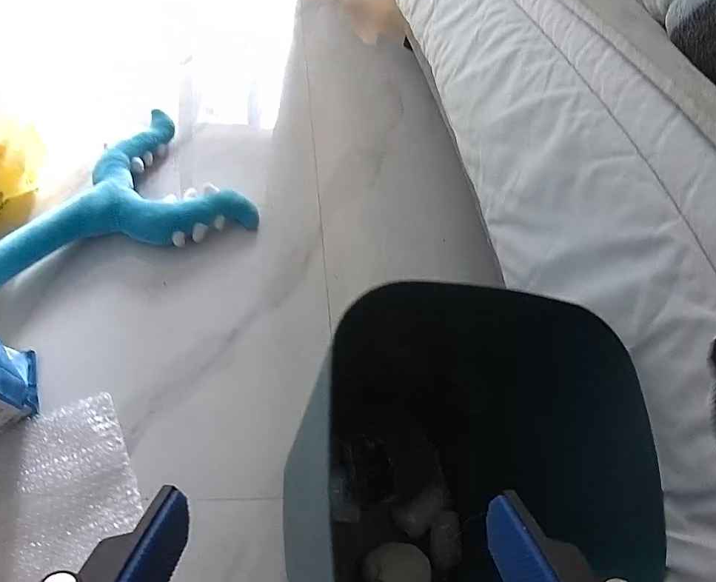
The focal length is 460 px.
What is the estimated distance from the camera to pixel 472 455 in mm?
428

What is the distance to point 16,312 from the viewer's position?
0.447 m

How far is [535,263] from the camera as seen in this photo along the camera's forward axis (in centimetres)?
38.0

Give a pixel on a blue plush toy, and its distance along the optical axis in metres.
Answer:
(132, 209), 0.520 metres

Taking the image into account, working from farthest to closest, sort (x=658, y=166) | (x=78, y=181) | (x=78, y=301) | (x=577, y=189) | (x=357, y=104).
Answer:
1. (x=357, y=104)
2. (x=78, y=181)
3. (x=78, y=301)
4. (x=577, y=189)
5. (x=658, y=166)

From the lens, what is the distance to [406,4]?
706 millimetres

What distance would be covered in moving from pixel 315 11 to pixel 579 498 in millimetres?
1228

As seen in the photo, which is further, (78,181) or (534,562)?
(78,181)

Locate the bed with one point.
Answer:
(599, 165)

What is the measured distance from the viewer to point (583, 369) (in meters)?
0.300

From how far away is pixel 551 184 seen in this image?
36.2 cm

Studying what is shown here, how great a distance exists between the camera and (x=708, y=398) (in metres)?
0.211

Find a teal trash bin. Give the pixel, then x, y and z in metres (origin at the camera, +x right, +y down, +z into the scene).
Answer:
(628, 446), at (0.193, 0.100, 0.265)

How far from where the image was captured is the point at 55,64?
731mm

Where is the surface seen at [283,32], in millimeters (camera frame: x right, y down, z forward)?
(-164, -622, 949)

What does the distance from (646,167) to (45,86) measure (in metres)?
0.968

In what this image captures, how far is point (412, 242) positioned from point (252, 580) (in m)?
0.495

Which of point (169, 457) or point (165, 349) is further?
point (165, 349)

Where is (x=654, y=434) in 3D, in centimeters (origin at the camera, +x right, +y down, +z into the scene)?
(20.0, 8.5, 24.6)

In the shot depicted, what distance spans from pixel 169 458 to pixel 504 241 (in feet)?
1.319
